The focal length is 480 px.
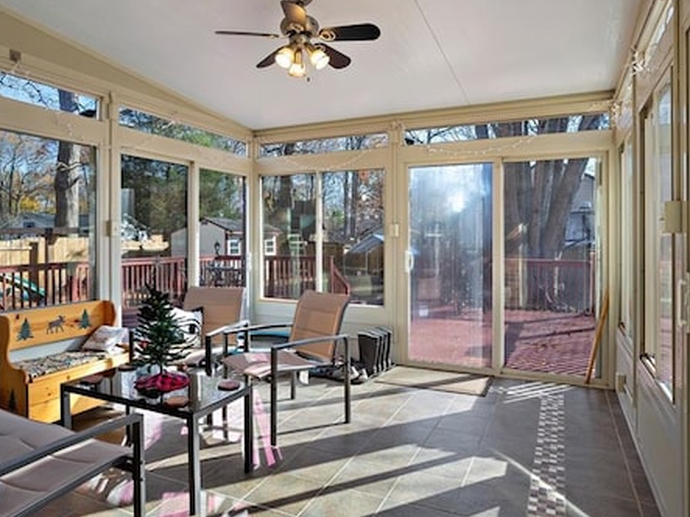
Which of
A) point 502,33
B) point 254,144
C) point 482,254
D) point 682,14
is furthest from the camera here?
point 254,144

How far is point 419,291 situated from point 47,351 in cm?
346

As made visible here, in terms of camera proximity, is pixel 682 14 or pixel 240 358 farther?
pixel 240 358

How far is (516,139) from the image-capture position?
4667 mm

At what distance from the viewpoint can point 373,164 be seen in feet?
17.2

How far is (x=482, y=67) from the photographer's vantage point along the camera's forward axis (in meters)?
3.87

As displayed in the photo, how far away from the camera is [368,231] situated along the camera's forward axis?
5.41m

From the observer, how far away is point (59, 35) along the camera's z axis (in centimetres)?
356

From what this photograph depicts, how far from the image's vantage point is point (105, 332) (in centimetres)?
394

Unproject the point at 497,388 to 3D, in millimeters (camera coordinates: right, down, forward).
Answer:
(1364, 1156, 4417)

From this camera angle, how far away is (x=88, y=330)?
3.96 metres

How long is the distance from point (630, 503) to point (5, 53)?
187 inches

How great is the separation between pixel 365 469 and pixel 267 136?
4137mm

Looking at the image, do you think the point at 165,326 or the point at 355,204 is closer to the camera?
the point at 165,326

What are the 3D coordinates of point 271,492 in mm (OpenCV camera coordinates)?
(-386, 1221, 2578)

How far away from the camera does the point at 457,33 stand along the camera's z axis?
3339mm

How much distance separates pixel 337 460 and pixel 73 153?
10.3ft

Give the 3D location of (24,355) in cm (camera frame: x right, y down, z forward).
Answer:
(-236, 71, 351)

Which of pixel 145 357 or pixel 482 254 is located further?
pixel 482 254

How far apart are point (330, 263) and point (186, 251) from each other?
1.62 metres

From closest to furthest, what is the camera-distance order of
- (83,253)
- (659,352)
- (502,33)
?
(659,352), (502,33), (83,253)

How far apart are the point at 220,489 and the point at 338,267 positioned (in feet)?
10.6

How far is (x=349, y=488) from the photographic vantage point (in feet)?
8.67
